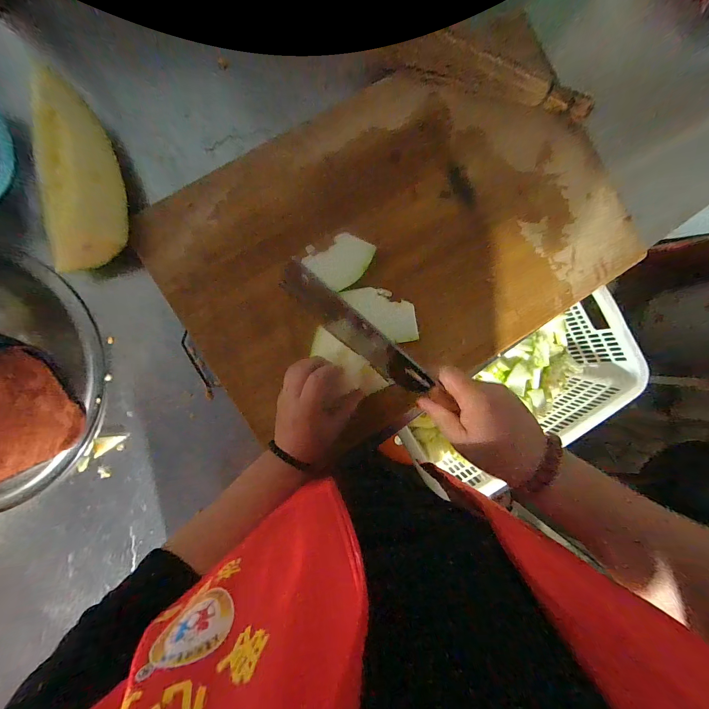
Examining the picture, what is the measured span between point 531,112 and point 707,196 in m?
0.561

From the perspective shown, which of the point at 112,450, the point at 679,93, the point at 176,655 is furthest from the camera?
the point at 679,93

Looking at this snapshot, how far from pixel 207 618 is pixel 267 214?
430 mm

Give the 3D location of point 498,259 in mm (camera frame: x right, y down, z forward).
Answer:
(217, -144, 466)

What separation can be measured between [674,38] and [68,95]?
3.299 ft

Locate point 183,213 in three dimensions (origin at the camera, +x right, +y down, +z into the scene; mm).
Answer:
(-231, -192, 419)

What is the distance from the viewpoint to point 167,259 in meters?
0.414

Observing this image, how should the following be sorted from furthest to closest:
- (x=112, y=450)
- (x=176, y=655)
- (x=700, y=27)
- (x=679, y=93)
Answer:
1. (x=679, y=93)
2. (x=700, y=27)
3. (x=112, y=450)
4. (x=176, y=655)

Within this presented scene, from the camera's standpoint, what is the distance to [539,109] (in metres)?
0.453

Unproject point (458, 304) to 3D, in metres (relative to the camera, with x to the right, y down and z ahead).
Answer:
(0.154, -0.075, 0.458)

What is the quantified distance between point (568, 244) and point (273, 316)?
46.4 cm

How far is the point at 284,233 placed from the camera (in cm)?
43.1

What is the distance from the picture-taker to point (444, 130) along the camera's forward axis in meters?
0.461

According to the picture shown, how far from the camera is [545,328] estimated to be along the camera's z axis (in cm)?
79.4

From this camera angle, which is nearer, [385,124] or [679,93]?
[385,124]

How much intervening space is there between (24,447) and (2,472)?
0.033 metres

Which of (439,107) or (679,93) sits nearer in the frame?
(439,107)

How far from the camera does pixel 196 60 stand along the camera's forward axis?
442 millimetres

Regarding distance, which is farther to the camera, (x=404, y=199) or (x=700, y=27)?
(x=700, y=27)

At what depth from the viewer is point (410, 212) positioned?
46.0 cm

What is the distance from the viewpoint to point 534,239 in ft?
1.554

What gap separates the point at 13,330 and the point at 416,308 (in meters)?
0.517

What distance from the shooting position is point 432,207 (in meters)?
0.458
